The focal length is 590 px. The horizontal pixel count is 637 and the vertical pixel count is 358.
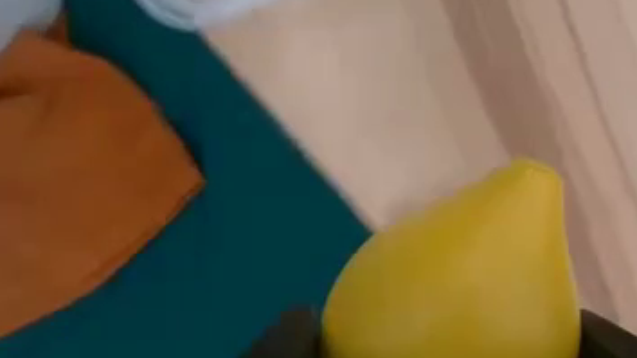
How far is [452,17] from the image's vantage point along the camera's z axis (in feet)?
0.892

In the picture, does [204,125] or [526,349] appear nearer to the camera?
[526,349]

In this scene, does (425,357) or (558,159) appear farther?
(558,159)

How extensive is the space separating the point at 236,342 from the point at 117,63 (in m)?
0.153

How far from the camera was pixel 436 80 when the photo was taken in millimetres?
278

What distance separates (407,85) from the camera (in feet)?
0.922

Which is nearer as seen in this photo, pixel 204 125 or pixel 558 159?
pixel 558 159

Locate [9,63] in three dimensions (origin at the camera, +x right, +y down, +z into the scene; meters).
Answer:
(-0.139, -0.052, 0.293)

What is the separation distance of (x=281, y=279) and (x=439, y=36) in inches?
5.66

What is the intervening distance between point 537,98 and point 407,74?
0.062 meters

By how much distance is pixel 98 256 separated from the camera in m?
0.309

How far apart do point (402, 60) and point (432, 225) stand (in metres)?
0.199

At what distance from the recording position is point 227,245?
30.8cm

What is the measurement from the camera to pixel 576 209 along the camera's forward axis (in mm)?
276

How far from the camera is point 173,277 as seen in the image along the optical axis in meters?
0.317

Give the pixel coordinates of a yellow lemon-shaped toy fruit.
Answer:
[448,322]

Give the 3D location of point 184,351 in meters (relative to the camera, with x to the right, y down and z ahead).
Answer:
(-0.073, 0.095, 0.325)

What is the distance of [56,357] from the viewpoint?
340 millimetres
